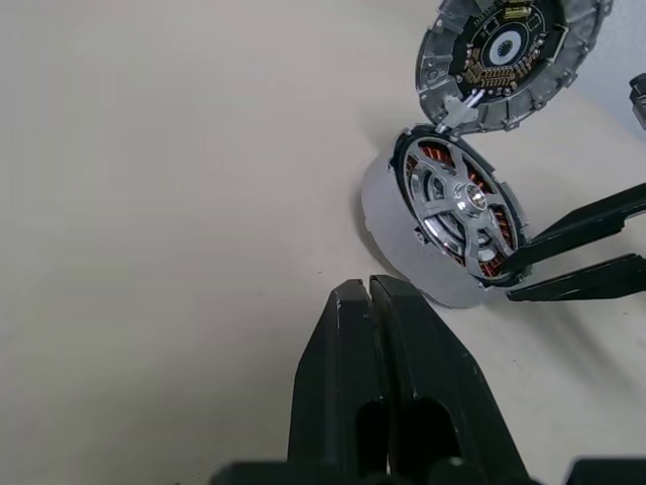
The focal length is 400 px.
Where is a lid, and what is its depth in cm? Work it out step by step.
Pixel: (497, 58)
Endpoints: (417, 68), (577, 68)
Span in the image = 577 - 417 = 160 px
Actual span ≈ 7.4 cm
Depth = focal length * actual span / span in the image = 400 * 7.4 / 160 = 18.5 cm
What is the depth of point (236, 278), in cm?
14.4
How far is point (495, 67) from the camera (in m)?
0.19
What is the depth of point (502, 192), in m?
0.22
